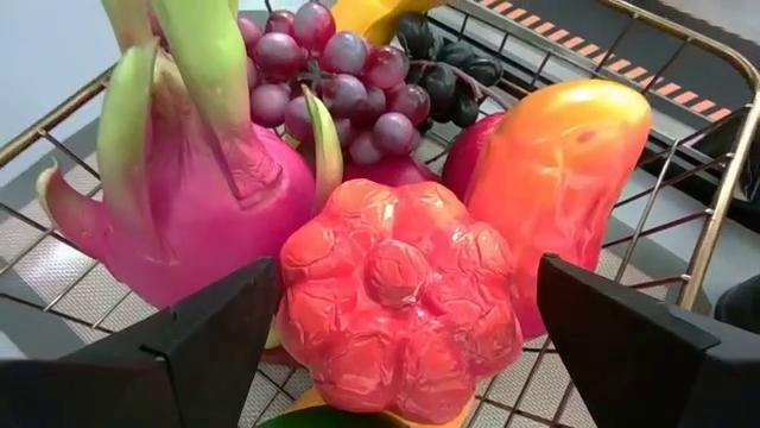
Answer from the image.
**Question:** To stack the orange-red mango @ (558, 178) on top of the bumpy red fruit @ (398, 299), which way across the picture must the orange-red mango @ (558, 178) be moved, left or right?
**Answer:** left

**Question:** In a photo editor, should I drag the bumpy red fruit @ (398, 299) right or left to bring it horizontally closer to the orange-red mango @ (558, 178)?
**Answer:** right

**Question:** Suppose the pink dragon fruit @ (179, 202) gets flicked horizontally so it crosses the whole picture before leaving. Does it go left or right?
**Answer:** right

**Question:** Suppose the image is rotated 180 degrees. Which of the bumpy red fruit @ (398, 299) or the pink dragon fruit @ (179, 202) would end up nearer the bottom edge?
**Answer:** the pink dragon fruit

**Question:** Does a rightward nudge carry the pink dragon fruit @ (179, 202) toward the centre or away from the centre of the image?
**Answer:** toward the centre

